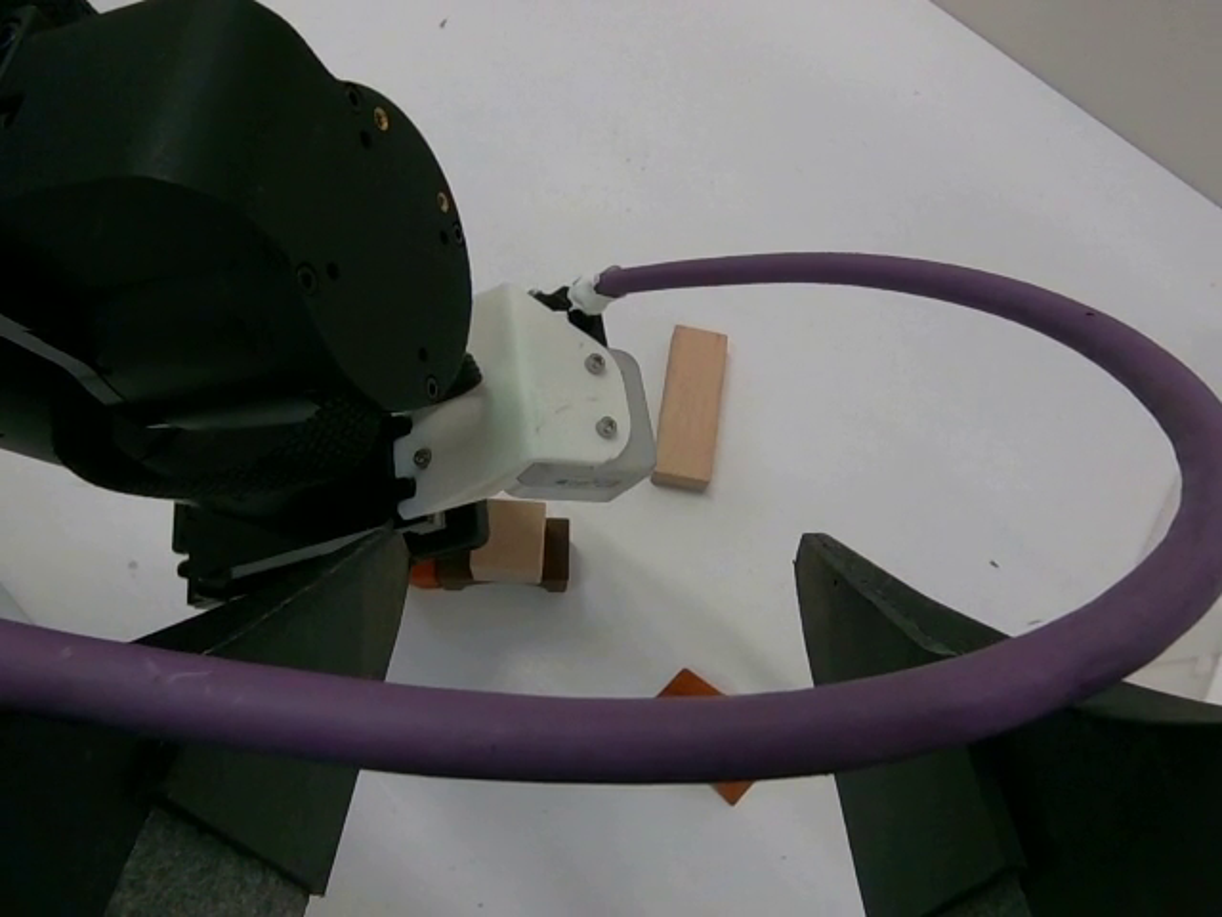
[request] In this picture, how far from the camera is the pale wooden plank at (x=688, y=405)? (Unit: millimetres)
[reply] 397 millimetres
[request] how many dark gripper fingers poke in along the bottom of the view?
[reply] there are two of them.
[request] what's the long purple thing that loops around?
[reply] it looks like a flexible cable or hose.
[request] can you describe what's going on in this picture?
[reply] a camera on a gripper is looking down at a pale tabletop with a few wooden blocks on it. a black robot arm with a white end piece reaches in from the left, and a purple cable curves across the view. two dark gripper fingers stick in from the bottom.
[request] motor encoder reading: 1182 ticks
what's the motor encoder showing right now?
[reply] 1182 ticks
